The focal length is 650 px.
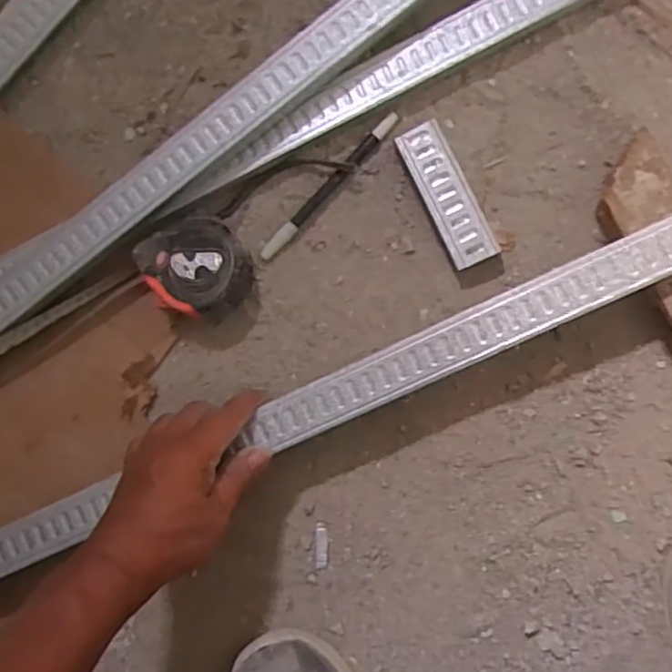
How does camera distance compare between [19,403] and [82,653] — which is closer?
[82,653]

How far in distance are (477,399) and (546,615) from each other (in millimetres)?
166

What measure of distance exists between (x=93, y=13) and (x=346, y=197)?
261 millimetres

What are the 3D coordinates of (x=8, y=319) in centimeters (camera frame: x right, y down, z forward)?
(-25.5, -1.3, 50.7)

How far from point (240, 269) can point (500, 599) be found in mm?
312

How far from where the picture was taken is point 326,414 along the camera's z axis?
1.496 ft

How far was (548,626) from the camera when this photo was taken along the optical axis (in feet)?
1.58

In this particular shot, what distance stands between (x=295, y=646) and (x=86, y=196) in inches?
15.31

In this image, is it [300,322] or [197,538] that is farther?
[300,322]

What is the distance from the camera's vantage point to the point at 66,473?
0.55 metres

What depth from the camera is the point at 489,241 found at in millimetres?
480

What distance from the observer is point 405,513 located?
1.628ft

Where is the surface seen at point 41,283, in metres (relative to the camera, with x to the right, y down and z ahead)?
(-0.226, -0.040, 0.499)

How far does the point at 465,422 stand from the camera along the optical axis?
49.4 centimetres

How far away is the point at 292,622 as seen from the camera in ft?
1.66

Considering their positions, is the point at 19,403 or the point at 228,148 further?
the point at 19,403

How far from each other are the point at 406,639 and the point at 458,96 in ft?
1.38

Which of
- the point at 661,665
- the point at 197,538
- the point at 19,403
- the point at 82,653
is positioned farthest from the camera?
the point at 19,403

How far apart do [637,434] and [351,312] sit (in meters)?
0.23

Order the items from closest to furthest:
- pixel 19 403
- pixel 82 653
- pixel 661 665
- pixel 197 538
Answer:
pixel 82 653 → pixel 197 538 → pixel 661 665 → pixel 19 403

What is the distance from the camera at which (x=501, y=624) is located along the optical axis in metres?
0.48

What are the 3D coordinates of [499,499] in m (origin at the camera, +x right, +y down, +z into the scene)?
(0.123, 0.123, 0.489)

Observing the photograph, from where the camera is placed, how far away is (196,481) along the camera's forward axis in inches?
16.30
